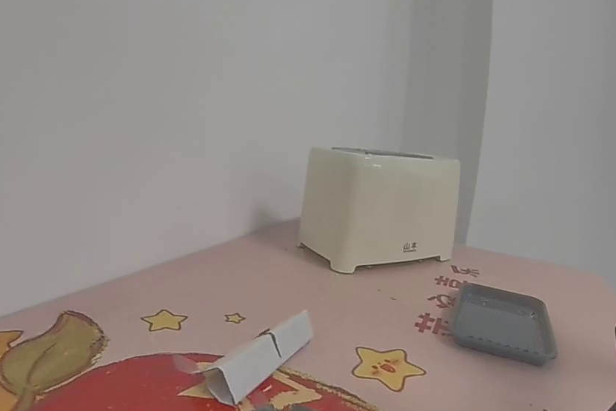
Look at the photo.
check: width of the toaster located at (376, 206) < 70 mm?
No.
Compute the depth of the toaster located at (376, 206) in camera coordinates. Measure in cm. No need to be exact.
~47 cm.
